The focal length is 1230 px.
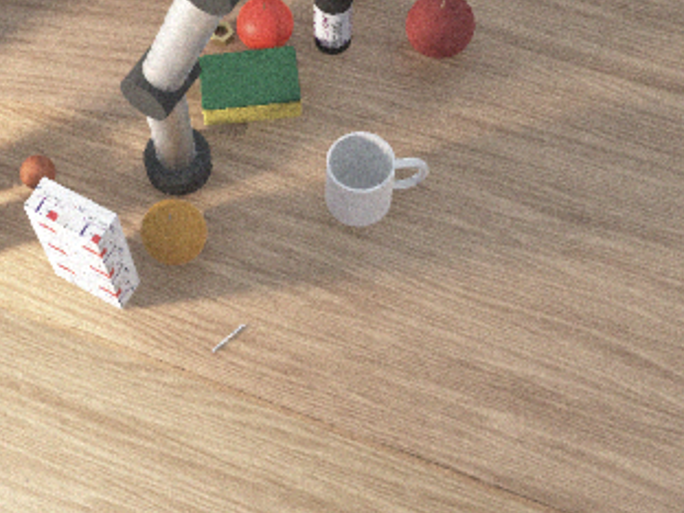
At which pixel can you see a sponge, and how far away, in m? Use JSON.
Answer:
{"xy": [251, 86], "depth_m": 1.358}

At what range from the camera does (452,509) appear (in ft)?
6.70

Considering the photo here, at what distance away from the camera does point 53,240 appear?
119.8cm

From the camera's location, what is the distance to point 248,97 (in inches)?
53.22

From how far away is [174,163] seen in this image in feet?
4.28

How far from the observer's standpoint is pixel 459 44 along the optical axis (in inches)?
54.36

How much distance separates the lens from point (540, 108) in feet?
4.59

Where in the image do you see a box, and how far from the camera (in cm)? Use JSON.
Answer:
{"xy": [84, 242], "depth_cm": 114.9}

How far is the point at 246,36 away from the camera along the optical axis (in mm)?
1384

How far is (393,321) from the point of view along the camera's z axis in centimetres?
129.5
